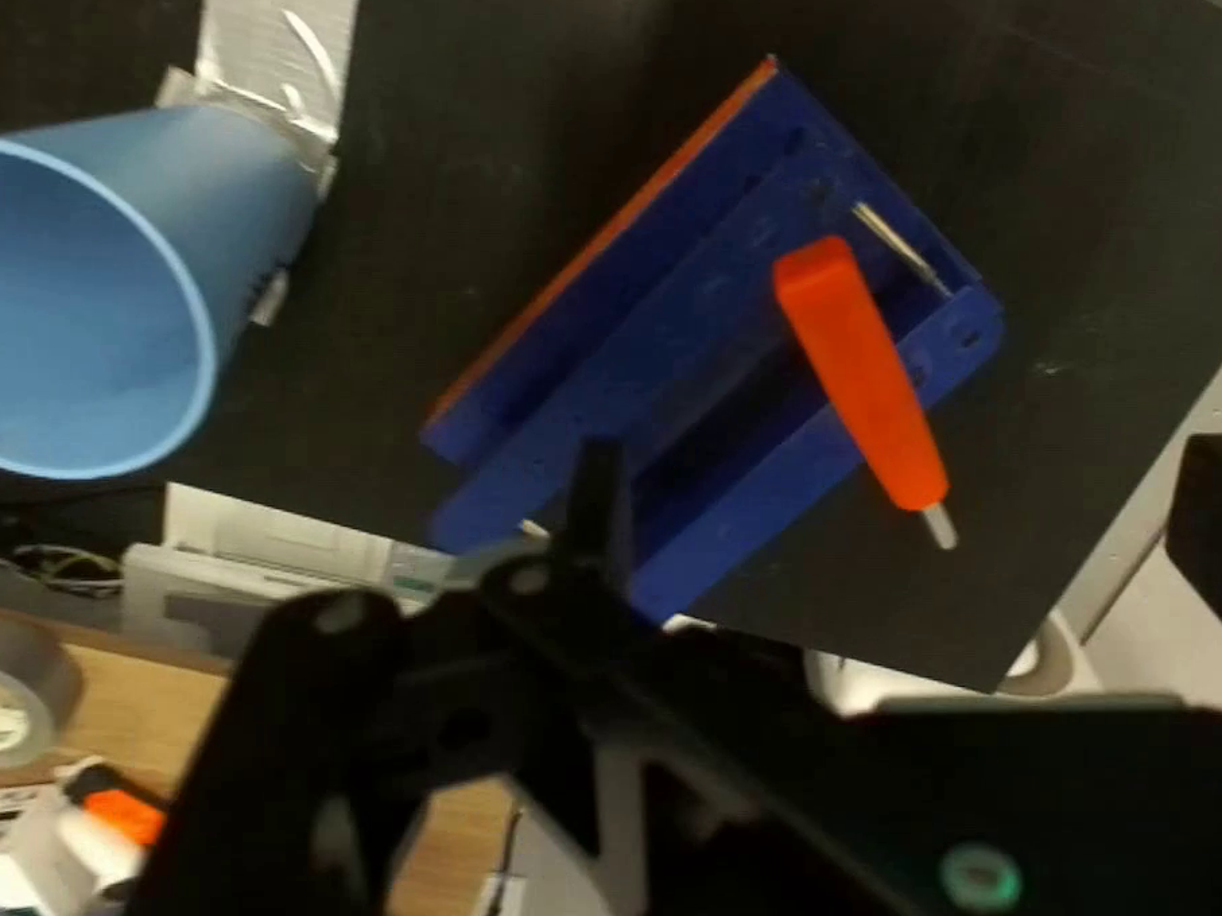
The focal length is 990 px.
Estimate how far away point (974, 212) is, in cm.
41.4
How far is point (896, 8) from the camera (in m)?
0.374
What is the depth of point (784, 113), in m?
0.329
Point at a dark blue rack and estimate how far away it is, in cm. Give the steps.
Position in the image: (671, 354)
Edges: (568, 268), (812, 504)
Size in pixels = √((812 - 568)² + (504 - 268)²) = 339 px
True size ≈ 11.9 cm
Depth = focal length · true size / size in pixels = 990 · 11.9 / 339 = 34.8 cm
